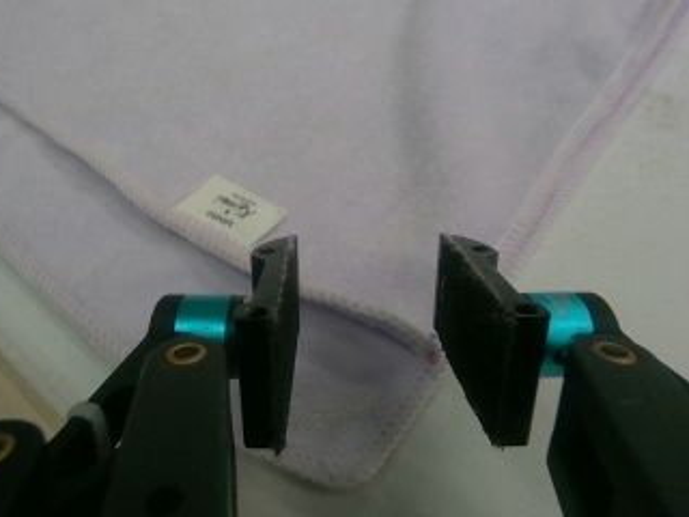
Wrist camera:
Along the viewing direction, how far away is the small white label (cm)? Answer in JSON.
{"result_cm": 15.0}
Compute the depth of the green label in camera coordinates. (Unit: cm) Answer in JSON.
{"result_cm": null}
